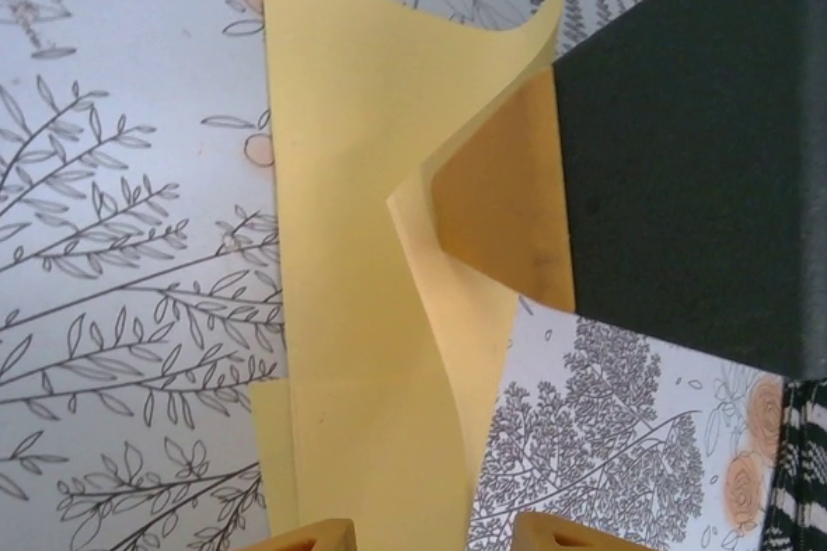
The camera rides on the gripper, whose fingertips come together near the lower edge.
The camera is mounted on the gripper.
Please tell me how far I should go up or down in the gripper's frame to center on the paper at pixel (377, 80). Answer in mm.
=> Up 71 millimetres.
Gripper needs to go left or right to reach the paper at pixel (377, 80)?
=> Left.
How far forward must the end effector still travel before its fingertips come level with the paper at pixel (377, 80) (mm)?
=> Approx. 96 millimetres.
